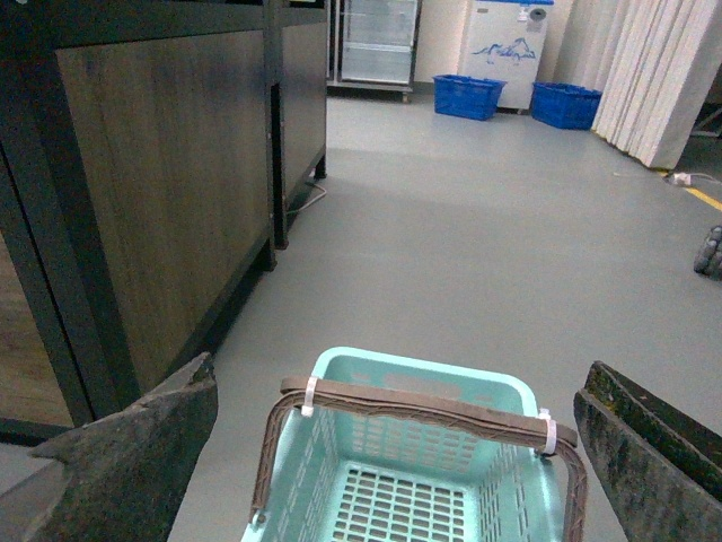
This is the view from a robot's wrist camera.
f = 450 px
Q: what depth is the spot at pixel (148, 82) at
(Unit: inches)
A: 21.7
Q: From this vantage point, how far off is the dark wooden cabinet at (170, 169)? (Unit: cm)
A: 62.7
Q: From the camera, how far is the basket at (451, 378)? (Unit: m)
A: 0.599
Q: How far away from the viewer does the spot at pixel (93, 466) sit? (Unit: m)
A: 0.064
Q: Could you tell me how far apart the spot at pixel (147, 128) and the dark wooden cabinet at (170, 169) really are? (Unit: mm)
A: 78
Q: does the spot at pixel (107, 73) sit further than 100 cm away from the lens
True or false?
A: False
